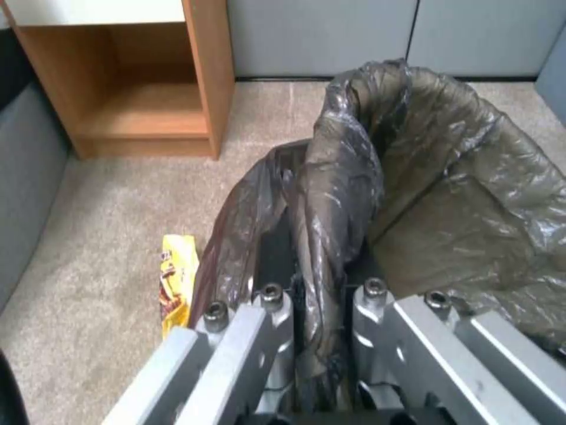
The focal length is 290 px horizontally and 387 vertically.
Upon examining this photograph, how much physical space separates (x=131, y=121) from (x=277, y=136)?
1.340 feet

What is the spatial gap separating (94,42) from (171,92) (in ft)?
0.810

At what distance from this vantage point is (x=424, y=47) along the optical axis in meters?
0.894

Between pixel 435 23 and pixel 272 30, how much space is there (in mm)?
489

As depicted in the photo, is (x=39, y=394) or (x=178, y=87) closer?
(x=39, y=394)

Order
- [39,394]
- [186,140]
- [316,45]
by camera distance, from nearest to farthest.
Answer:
[39,394], [186,140], [316,45]

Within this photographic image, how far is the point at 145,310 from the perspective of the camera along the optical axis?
0.581m

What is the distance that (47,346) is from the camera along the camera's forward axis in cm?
53.8

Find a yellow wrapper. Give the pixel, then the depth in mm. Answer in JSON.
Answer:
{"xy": [177, 280], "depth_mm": 589}

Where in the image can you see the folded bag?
(354,177)

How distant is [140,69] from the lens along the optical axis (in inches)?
37.32

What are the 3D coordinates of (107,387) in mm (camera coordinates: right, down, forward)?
(-305, 224, 504)

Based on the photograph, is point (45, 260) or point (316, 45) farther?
point (316, 45)

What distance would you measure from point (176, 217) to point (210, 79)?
26.9 cm

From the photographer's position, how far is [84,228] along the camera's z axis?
68.6cm

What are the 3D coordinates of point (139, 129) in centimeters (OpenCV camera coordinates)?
(-38.8, -17.7, 78.7)

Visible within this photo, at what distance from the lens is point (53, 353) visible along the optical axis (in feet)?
1.742

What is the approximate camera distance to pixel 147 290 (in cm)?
60.4

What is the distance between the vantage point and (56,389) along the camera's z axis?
1.640 ft
